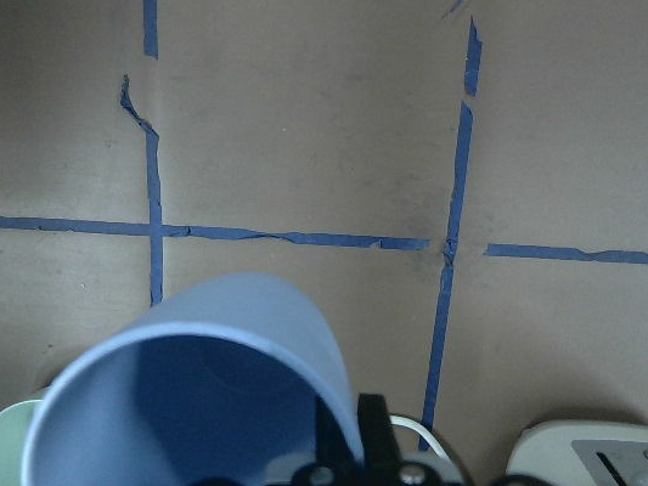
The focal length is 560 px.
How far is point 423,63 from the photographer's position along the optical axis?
0.410 m

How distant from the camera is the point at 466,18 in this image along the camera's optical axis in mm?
400

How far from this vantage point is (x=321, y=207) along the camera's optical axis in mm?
443

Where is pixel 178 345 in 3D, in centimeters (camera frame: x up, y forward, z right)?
(-3.9, 21.3, -5.5)

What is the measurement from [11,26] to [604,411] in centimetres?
57.2

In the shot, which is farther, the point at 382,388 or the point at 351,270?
the point at 382,388

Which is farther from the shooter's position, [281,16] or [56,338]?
[56,338]

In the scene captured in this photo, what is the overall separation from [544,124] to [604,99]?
47 millimetres

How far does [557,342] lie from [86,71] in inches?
17.06

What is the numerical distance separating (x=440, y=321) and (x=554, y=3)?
25.7 cm

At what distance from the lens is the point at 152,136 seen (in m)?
0.427

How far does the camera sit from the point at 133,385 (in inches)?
7.17

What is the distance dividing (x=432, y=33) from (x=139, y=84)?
0.220 metres

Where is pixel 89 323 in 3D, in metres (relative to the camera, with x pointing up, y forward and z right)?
(-0.068, 0.475, -0.199)

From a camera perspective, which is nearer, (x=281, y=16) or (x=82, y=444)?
(x=82, y=444)

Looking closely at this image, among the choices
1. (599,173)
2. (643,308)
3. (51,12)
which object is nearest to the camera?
(51,12)

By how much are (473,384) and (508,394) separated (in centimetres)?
3.2

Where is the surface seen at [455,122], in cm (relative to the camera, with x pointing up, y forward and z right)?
(9.1, 42.3, 9.9)

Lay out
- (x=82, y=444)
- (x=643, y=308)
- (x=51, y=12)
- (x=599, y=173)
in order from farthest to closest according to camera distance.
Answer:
(x=643, y=308) > (x=599, y=173) > (x=51, y=12) > (x=82, y=444)

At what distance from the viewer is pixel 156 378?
19.6cm

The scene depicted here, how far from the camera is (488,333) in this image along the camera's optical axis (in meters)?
0.476

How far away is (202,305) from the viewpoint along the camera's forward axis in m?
0.149

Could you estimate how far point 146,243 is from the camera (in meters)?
0.453
